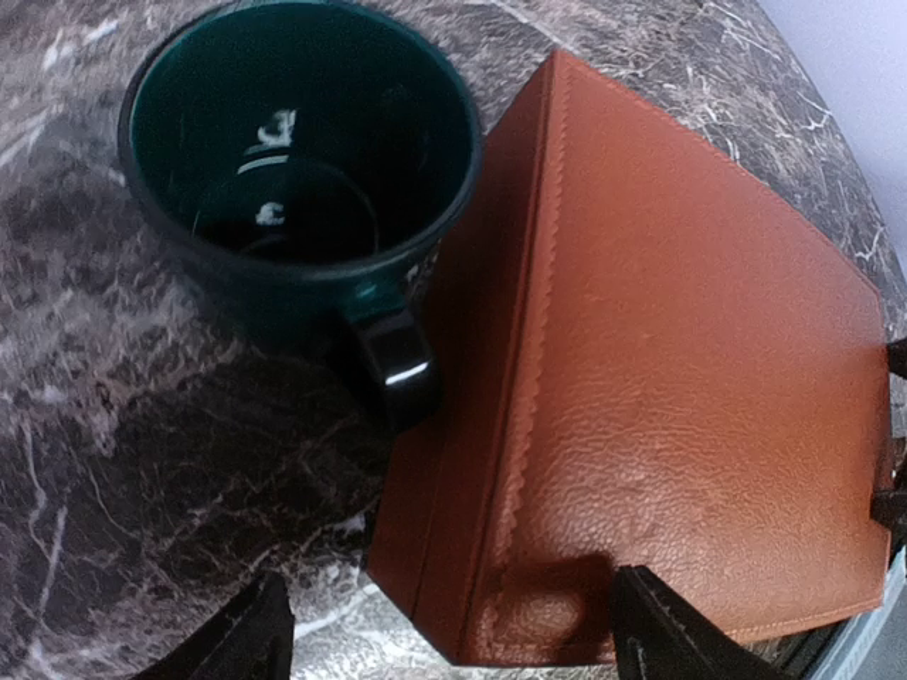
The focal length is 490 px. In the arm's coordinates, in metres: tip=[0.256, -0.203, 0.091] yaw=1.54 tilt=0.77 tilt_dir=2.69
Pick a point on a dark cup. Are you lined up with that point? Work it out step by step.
Dark cup: pixel (301, 138)
Going straight down, the gripper lands at: (448, 597)
Error right in the image ≈ -0.036 m
Error up in the image ≈ 0.143 m
Image right, in the arm's axes = (cos(yaw), sin(yaw)) = (cos(1.54), sin(1.54)) = (0.031, 1.000)
Image up, in the arm's axes = (-sin(yaw), cos(yaw)) = (-1.000, 0.031)
Move = error right × image right + error up × image up = -0.036 × (0.031, 1.000) + 0.143 × (-1.000, 0.031) = (-0.144, -0.032) m
Goal = tip + move = (0.256, -0.203) + (-0.144, -0.032) = (0.112, -0.235) m
Length of the move = √((-0.144)² + (-0.032)²) = 0.148 m
Lined up (within 0.02 m)? 0.148 ≥ 0.02, so no
